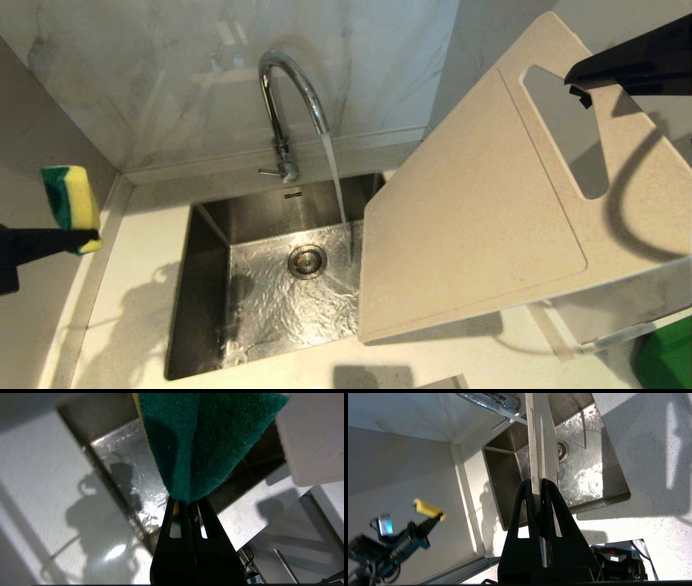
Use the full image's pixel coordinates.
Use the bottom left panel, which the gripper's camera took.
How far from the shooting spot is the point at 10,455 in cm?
36.6

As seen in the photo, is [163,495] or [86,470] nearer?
[86,470]

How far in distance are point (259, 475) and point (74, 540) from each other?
0.494m

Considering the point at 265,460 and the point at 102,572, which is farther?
the point at 265,460

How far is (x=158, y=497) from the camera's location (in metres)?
0.666

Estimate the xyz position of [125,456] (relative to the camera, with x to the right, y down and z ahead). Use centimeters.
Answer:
(-18.1, -13.8, 66.4)

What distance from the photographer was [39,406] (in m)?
0.398

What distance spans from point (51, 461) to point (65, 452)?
36mm

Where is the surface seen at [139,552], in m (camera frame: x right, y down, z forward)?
(-0.071, 0.127, 0.367)

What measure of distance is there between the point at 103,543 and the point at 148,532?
0.854 ft

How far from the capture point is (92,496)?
36.6 cm

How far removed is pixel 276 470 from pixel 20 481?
0.613 meters

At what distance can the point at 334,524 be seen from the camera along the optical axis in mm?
541

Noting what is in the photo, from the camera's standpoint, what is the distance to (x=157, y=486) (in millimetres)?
676

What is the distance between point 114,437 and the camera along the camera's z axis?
65.9cm

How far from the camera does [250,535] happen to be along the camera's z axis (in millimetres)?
436
